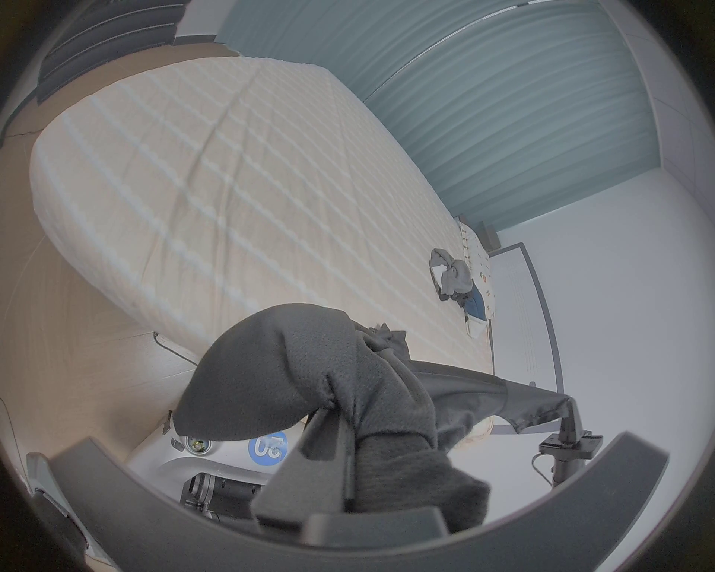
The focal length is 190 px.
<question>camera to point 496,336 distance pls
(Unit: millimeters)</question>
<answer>Somewhere near 1144 mm.</answer>
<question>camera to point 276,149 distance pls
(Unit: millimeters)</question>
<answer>Somewhere near 370 mm.</answer>
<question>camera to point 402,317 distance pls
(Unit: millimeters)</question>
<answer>Somewhere near 518 mm.</answer>
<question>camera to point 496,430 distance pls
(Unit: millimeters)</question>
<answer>Somewhere near 786 mm.</answer>
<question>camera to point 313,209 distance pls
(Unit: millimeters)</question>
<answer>Somewhere near 402 mm.</answer>
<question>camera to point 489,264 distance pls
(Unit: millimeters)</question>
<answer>Somewhere near 1512 mm.</answer>
